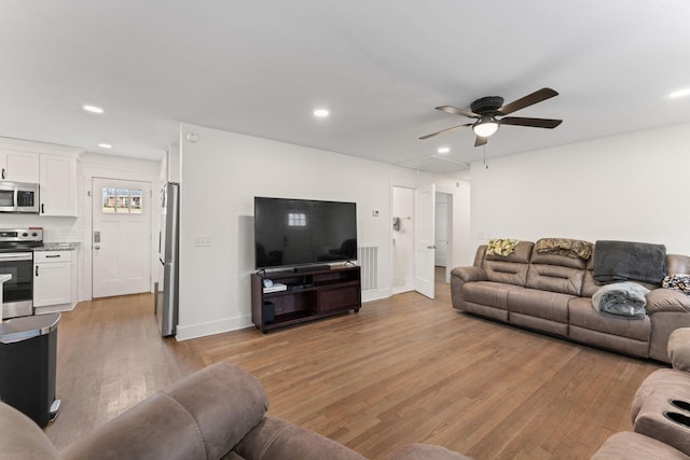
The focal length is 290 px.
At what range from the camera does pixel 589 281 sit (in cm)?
362

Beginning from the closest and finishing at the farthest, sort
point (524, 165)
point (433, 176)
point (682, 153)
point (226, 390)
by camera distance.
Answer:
point (226, 390), point (682, 153), point (524, 165), point (433, 176)

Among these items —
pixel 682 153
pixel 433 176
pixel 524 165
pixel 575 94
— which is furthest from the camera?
pixel 433 176

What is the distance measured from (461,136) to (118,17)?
3.60m

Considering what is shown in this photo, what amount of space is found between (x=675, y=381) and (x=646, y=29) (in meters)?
2.05

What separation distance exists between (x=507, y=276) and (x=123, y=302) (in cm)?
610

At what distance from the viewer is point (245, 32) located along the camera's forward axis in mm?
1845

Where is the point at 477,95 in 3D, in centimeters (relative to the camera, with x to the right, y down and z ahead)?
(121, -123, 265)

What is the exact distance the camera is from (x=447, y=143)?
4195mm

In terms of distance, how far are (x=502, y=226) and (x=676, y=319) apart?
252 cm

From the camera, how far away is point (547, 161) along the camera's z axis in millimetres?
4492

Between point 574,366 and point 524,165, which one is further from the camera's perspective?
point 524,165

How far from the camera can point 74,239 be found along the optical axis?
15.5 ft

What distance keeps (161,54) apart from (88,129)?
251 centimetres

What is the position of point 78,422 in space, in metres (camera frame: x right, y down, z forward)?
(-1.80, 1.30, 1.95)

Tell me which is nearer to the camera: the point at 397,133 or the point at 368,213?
the point at 397,133

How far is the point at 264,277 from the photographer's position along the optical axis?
140 inches

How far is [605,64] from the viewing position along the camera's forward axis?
7.07 feet

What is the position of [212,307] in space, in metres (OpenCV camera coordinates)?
(-1.61, 0.95, 3.54)

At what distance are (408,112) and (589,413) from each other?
2.95m

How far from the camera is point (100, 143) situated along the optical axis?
14.1ft

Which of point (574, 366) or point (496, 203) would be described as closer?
point (574, 366)

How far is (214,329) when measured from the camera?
3535 millimetres
